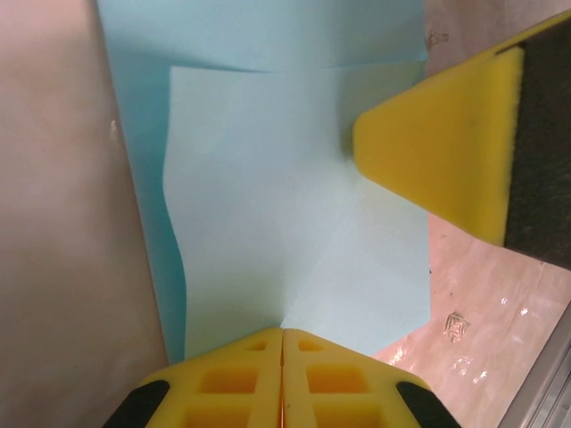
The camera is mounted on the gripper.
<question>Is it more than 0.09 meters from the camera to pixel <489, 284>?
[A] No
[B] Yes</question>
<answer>B</answer>
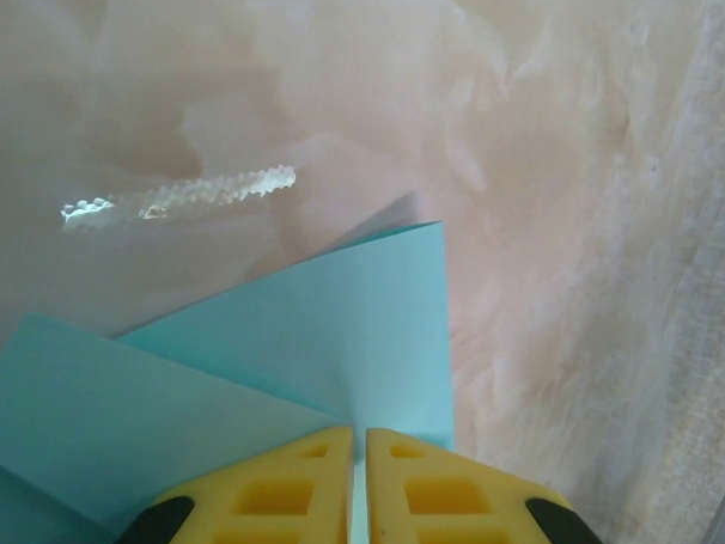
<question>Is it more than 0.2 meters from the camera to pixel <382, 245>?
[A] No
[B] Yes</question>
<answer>A</answer>
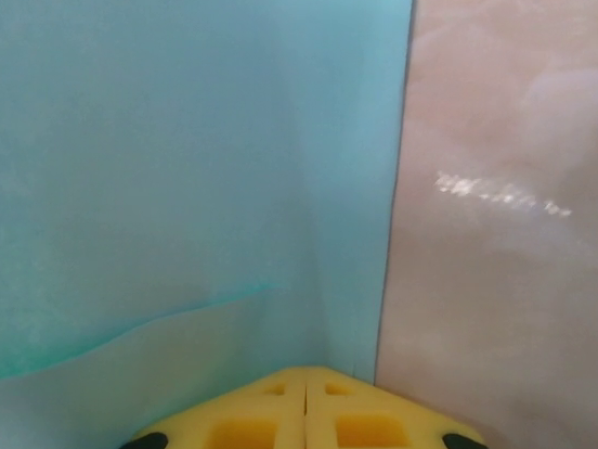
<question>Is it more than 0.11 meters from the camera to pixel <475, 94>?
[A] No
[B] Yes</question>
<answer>A</answer>
